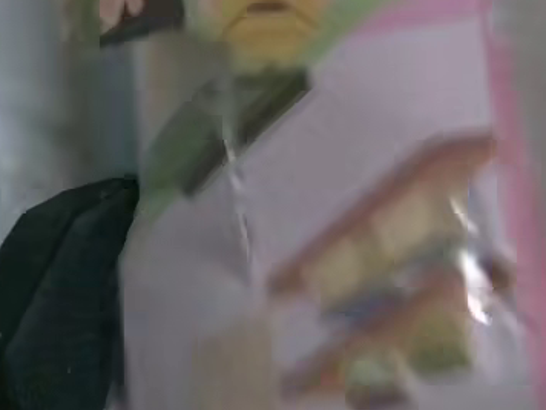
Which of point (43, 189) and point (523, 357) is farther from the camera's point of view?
point (43, 189)

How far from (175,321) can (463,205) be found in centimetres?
3.8

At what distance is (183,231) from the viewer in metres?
0.079

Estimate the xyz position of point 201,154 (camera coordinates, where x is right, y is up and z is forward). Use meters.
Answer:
(-0.009, 0.006, 0.077)

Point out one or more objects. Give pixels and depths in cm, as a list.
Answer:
- box (313, 149): 7.6 cm

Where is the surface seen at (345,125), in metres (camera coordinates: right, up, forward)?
(0.009, 0.010, 0.075)

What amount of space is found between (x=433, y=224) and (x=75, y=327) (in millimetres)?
45

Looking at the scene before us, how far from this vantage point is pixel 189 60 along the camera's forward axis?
0.080 meters

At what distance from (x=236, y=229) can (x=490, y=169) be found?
0.032 m

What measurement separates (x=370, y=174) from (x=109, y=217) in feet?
0.117

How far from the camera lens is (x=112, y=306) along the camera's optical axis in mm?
85

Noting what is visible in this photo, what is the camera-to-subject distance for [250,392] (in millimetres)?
76

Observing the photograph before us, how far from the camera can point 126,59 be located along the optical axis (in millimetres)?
84

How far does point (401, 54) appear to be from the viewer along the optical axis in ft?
0.245

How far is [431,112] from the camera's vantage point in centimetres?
7.4

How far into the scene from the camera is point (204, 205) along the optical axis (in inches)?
3.10

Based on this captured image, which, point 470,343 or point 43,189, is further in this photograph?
point 43,189
